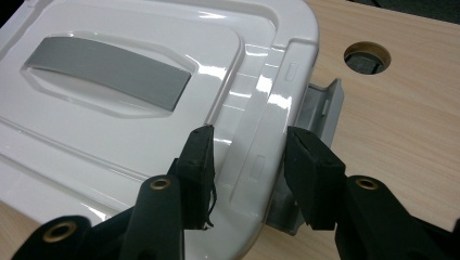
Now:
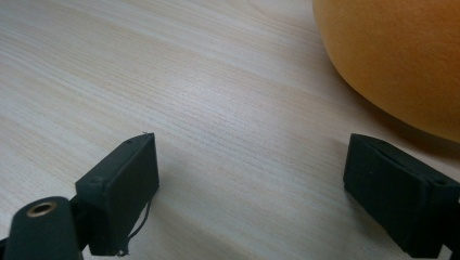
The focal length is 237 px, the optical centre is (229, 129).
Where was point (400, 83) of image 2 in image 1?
out of view
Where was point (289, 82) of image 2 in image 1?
out of view
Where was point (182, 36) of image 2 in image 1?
out of view
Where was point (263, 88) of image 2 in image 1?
out of view
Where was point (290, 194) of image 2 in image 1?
out of view
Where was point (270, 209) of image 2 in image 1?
out of view
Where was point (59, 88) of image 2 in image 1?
out of view
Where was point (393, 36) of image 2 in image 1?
out of view
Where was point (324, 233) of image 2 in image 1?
out of view
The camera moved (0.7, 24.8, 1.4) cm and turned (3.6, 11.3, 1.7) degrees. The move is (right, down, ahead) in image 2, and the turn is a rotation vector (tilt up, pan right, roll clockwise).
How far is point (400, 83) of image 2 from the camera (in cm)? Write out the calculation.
Same point in image 1: out of view, so can't triangulate
Estimated depth: about 8.3 cm
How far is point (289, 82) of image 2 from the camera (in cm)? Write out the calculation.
Same point in image 1: out of view, so can't triangulate
Estimated depth: about 13.2 cm
